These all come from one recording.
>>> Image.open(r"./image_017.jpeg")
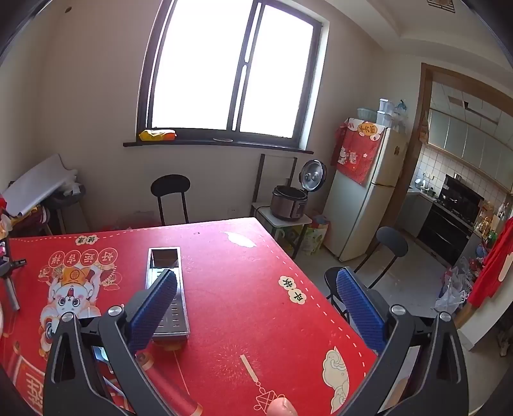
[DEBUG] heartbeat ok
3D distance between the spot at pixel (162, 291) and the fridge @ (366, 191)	1.77 m.
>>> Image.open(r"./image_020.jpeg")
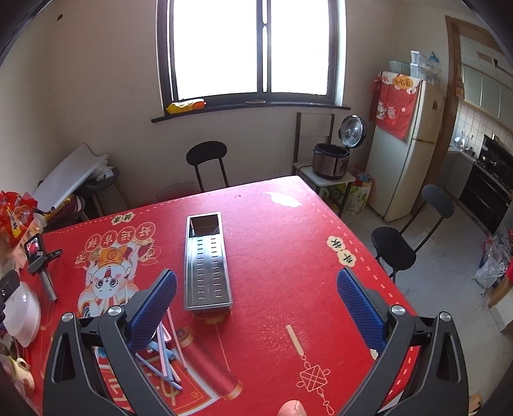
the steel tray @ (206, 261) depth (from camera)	0.48 m.
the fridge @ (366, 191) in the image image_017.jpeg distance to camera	1.53 m.
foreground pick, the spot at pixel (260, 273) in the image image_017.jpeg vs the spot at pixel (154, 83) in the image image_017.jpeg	The spot at pixel (260, 273) in the image image_017.jpeg.
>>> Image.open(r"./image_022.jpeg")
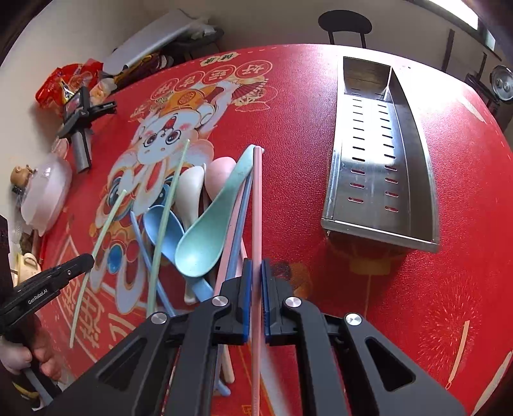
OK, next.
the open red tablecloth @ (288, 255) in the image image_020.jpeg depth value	0.49 m.
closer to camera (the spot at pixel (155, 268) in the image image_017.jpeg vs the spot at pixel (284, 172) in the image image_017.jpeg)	The spot at pixel (155, 268) in the image image_017.jpeg.
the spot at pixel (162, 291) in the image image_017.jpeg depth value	0.10 m.
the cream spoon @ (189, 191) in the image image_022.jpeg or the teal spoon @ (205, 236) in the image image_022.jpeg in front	The teal spoon.
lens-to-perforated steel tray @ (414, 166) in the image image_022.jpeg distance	0.15 m.
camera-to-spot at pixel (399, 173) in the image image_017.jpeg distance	1.54 m.
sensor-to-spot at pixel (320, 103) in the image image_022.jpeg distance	0.23 m.
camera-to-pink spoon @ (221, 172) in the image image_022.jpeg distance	0.19 m.
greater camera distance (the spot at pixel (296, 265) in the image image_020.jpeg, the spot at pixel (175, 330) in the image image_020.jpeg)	The spot at pixel (296, 265) in the image image_020.jpeg.
